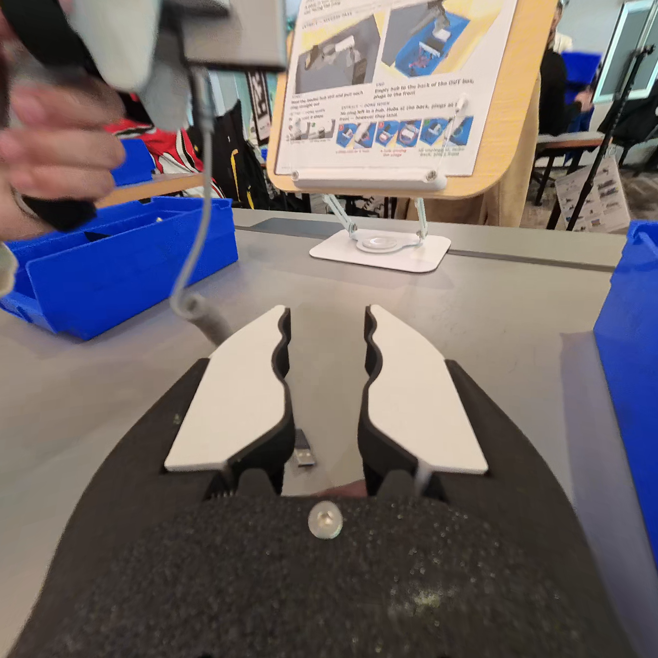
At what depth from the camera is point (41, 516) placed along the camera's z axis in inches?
6.80

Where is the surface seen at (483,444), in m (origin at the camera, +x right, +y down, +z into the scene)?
(0.037, 0.028, 0.066)

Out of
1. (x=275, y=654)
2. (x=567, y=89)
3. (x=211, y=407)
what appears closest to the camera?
(x=275, y=654)

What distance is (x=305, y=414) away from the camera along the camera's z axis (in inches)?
8.74

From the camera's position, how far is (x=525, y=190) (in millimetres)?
1246

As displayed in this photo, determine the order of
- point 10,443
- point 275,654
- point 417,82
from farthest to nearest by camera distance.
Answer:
point 417,82, point 10,443, point 275,654

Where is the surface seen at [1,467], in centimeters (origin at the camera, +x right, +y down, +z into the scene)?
(-24.0, 10.1, 20.2)

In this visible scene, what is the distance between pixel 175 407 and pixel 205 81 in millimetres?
178

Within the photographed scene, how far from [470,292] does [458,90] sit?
0.232m

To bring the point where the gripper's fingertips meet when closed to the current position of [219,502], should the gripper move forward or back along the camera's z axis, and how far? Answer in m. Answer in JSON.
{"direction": "back", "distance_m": 0.092}

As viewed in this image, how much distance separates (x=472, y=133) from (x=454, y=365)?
34.3 cm

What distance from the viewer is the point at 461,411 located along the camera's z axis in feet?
0.244

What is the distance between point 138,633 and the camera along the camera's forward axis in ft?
0.123

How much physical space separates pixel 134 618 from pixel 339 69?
1.698ft

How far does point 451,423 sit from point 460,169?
346mm

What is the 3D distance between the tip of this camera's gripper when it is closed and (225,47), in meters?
0.151

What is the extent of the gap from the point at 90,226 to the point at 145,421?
0.565 m

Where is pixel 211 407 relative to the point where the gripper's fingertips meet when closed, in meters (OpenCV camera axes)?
(-0.031, 0.031, -0.068)

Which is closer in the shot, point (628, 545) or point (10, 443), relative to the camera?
point (628, 545)

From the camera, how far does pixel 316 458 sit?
192 mm

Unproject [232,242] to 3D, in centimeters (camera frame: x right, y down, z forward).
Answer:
(-16.9, -15.1, 48.4)

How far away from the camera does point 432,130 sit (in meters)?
0.329

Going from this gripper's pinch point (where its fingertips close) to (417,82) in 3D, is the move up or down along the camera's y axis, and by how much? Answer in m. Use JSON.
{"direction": "up", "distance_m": 0.288}

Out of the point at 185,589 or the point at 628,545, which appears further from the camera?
the point at 628,545

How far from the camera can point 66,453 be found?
207 millimetres

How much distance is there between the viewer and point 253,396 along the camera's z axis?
78 millimetres

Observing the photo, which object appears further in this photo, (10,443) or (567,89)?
(567,89)
